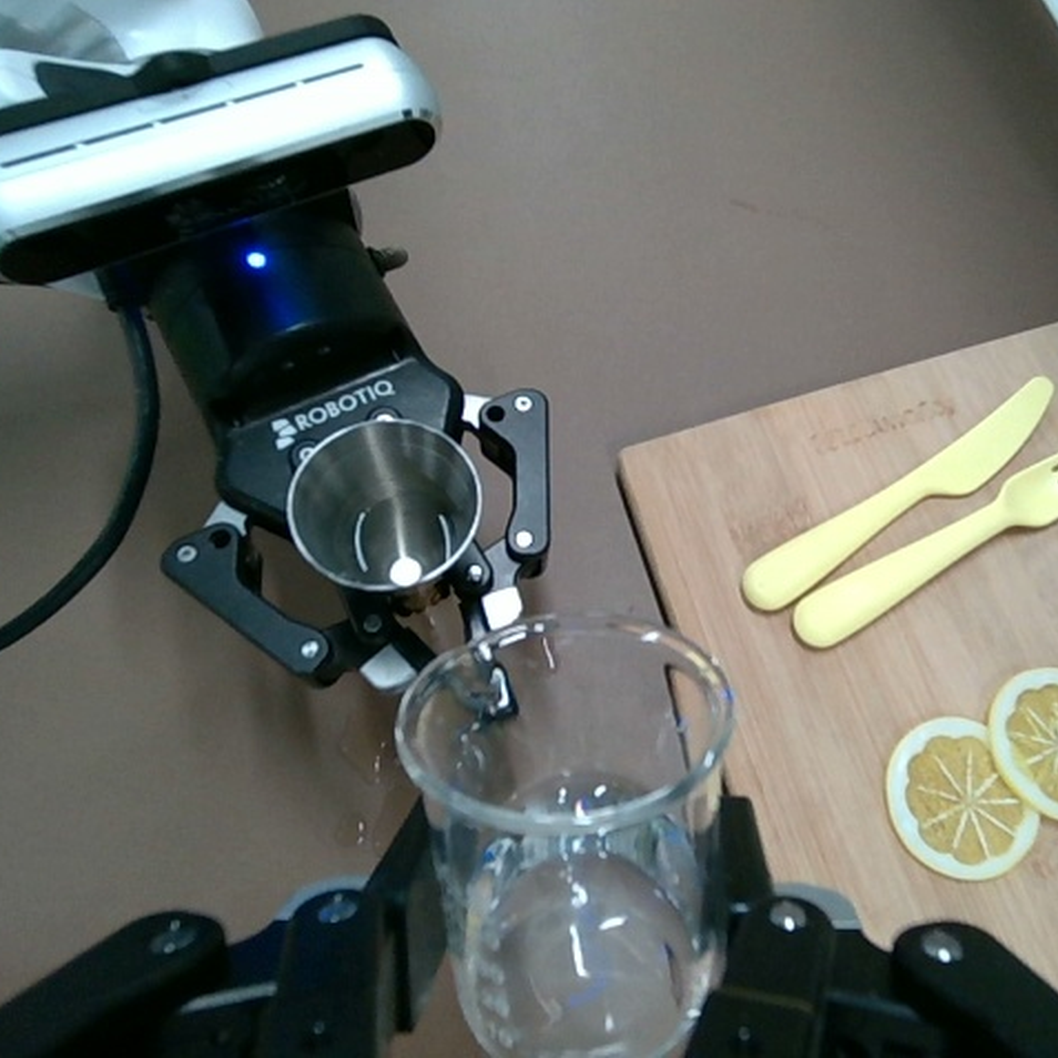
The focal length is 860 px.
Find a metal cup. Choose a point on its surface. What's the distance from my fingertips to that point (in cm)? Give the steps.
Where the fingertips would meet: at (590, 842), depth ~ 16.4 cm
Metal cup: at (387, 497), depth ~ 23.3 cm
Forward = object depth - fingertip depth = 23.3 - 16.4 = 6.9 cm
Right of the fingertips ~ -6.0 cm
Down from the fingertips ~ -6.8 cm
Straight-line distance = sqrt(forward**2 + right**2 + down**2) = sqrt(6.9**2 + (-6.0)**2 + (-6.8)**2) = 11.4 cm
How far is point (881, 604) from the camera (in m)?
0.344
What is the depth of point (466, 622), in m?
0.247
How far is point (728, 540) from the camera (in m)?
0.361
